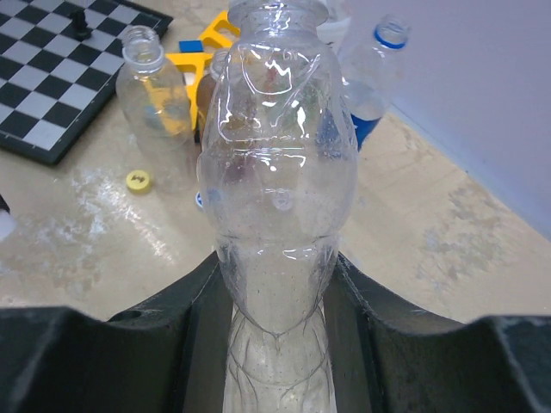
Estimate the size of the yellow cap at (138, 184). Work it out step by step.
Actual size ≈ 3.2 cm
Opposite edges: (138, 169), (138, 194)
Apparent size = 194 - 169 = 25 px
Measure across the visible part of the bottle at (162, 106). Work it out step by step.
Actual size ≈ 6.0 cm
Opposite edges: (125, 116), (188, 100)
Apparent size = sqrt((188 - 125)^2 + (116 - 100)^2) = 65 px
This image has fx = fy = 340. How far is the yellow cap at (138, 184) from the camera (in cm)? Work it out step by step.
Distance from the camera = focal length * actual size / apparent size = 340 * 3.2 / 25 = 43.5 cm
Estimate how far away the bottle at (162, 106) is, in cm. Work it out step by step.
Distance from the camera = focal length * actual size / apparent size = 340 * 6.0 / 65 = 31.4 cm
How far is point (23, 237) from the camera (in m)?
0.380
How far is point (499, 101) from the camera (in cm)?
47.5
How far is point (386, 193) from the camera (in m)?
0.494
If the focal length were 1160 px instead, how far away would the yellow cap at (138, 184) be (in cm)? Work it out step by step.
Distance from the camera = focal length * actual size / apparent size = 1160 * 3.2 / 25 = 148.5 cm
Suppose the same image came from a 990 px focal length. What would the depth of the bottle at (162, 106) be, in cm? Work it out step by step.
Distance from the camera = focal length * actual size / apparent size = 990 * 6.0 / 65 = 91.4 cm
